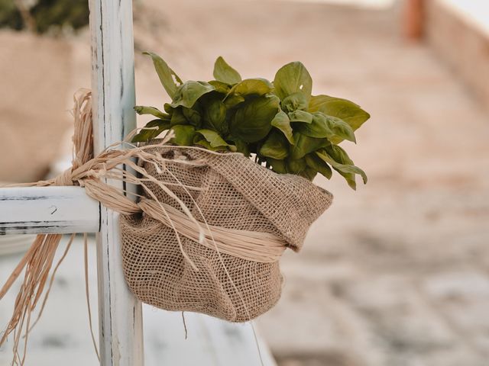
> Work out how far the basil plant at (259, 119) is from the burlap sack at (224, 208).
0.069 metres
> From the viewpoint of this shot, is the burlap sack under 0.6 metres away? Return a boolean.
false
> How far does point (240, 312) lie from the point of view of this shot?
0.840 metres
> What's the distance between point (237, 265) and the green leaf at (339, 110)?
0.135 metres
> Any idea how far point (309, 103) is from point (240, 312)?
0.161 metres
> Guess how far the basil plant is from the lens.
0.808 metres
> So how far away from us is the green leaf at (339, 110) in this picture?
0.839 metres
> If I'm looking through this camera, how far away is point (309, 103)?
0.842 metres
